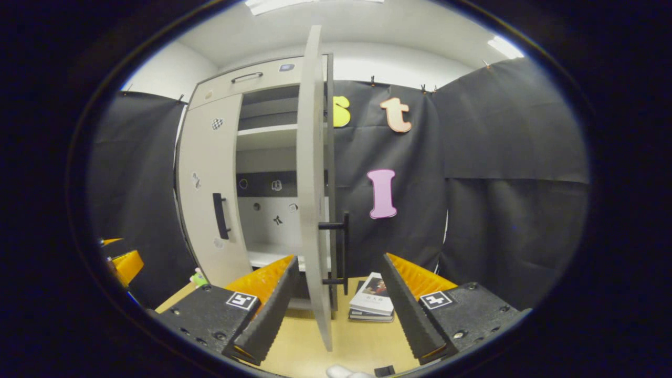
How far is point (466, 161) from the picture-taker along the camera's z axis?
2.290 feet

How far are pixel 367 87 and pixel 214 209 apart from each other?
3.591 feet

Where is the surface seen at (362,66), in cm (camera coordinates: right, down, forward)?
(17.3, -101.3, 85.7)

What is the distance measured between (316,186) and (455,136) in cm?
98.2

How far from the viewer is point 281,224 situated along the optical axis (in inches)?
27.77

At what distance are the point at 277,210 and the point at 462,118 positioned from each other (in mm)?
1107

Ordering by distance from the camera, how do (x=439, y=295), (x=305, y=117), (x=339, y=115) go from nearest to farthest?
(x=439, y=295) < (x=305, y=117) < (x=339, y=115)

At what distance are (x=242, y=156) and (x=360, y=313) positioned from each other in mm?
874

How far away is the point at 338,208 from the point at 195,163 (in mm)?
751

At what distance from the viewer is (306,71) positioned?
5.10 inches

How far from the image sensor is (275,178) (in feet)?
2.24

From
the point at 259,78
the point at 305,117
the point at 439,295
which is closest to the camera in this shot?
the point at 439,295

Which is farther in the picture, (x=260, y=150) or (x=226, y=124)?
(x=260, y=150)

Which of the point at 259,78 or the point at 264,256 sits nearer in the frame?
the point at 259,78

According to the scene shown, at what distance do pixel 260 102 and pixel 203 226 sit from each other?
48.6 cm

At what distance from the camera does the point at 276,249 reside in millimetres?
624

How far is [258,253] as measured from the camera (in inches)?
21.54

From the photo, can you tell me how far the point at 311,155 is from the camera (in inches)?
5.56

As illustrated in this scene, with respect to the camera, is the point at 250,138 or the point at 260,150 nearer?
the point at 250,138

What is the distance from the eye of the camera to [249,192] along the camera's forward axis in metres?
0.69

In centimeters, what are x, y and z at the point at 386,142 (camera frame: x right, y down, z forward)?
(28.0, -33.3, 90.0)

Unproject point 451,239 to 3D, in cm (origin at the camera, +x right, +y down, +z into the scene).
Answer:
(72.5, 33.3, 86.0)

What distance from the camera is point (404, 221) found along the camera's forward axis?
0.94 m
